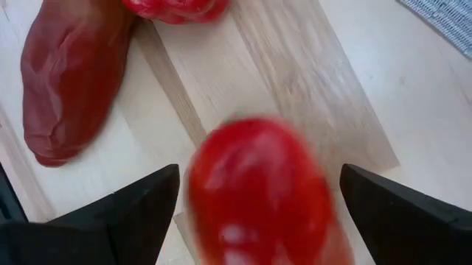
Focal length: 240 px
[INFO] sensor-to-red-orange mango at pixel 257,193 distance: 103 millimeters
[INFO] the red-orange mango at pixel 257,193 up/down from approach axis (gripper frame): 4 millimeters down
